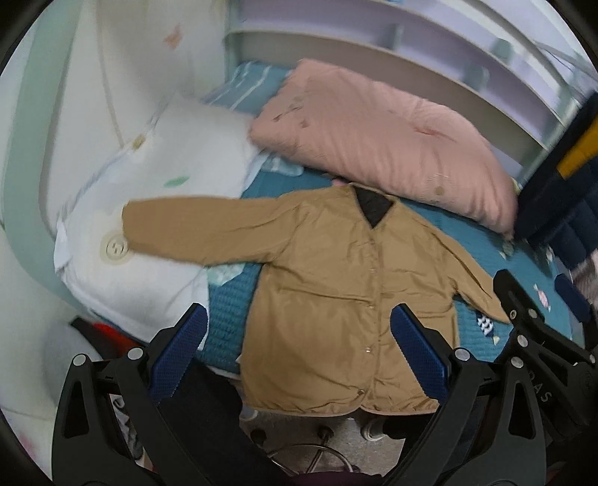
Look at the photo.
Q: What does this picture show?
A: It shows a tan jacket laid out on a bed, with black gripper parts that have blue pads in the foreground.
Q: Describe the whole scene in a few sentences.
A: A tan button-up jacket is spread out on a bed with blue bedding, with one sleeve stretched out to the left over a white cloth. A puffy pink cushion or folded quilt lies behind it, below pale built-in shelves. Black robot arms or gripper parts with blue pads reach in from the bottom and right, and dark clothing is visible at the right edge.
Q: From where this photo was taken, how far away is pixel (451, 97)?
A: Somewhere near 80.5 centimetres.
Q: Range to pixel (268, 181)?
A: Roughly 66.4 centimetres from the viewpoint.
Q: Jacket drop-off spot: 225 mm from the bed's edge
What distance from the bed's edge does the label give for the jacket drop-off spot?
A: 225 mm
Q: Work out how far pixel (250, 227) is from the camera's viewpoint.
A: Its depth is about 52.5 centimetres.
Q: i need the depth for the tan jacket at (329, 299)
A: 46.1 centimetres, roughly.
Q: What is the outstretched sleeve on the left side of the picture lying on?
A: A white cloth
